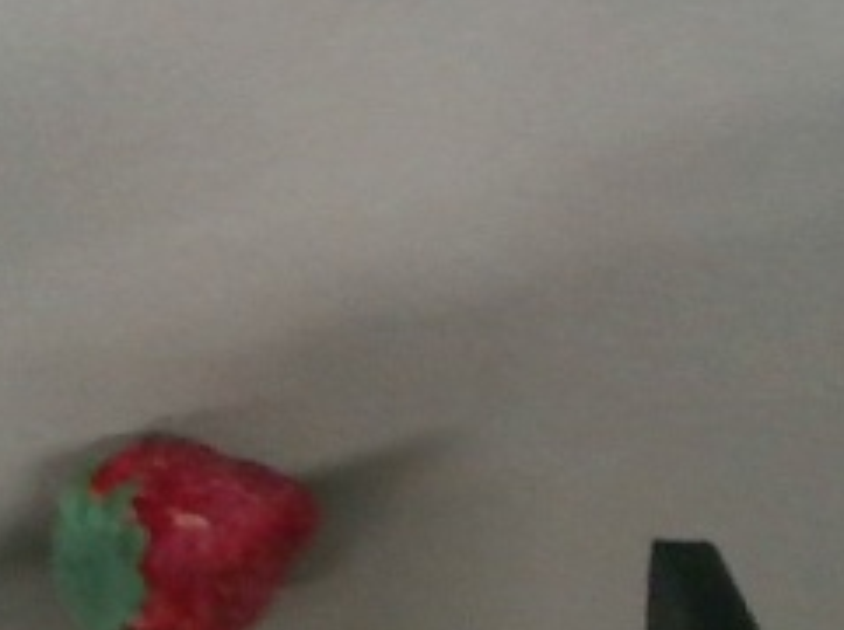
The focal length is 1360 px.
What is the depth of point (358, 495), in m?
0.202
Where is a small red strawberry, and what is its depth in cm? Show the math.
Pixel: (183, 537)
Opposite edges: (73, 488), (260, 612)
Size in the image = √((260 - 73)² + (612 - 488)²) = 224 px
True size ≈ 3.0 cm
Depth = focal length × true size / size in the image = 1360 × 3.0 / 224 = 18.2 cm
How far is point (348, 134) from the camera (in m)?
0.192
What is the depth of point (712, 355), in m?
0.205
